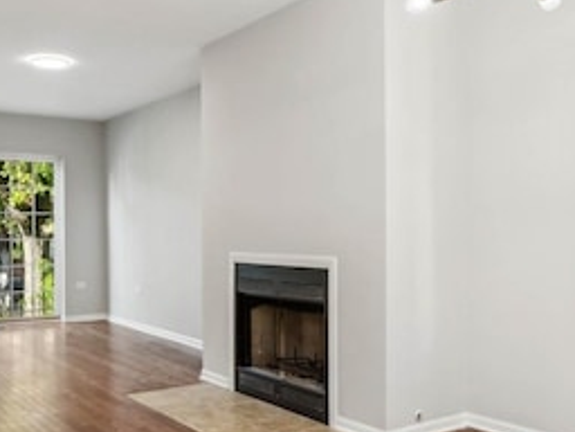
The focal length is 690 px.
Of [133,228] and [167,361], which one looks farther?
[133,228]

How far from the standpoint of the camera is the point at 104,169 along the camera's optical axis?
9.39m

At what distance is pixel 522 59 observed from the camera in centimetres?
409

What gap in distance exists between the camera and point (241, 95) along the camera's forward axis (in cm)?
521

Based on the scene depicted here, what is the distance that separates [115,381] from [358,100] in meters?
3.03

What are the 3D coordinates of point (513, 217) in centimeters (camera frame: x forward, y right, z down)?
(413, 131, 1)

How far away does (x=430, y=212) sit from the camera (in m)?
4.18

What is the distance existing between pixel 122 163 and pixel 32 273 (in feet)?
6.30

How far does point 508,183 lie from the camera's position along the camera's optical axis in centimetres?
415

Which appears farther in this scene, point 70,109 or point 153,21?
point 70,109

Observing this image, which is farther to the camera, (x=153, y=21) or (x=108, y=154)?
(x=108, y=154)

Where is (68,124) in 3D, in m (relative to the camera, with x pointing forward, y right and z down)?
(9.17, -2.98, -1.23)

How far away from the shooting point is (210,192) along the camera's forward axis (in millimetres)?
5549

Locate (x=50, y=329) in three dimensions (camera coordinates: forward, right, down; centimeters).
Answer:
(834, -296, 141)

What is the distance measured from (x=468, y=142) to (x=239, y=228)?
5.86ft

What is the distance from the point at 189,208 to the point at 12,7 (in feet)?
10.5

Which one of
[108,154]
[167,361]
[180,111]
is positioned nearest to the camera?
[167,361]

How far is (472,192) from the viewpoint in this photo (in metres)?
4.35

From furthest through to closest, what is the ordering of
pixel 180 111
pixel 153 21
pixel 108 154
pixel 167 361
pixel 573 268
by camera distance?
pixel 108 154, pixel 180 111, pixel 167 361, pixel 153 21, pixel 573 268

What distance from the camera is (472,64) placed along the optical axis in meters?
4.36

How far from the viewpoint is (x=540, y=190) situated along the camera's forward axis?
400 cm

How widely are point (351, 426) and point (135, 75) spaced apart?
4147 millimetres

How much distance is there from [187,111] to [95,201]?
254 cm
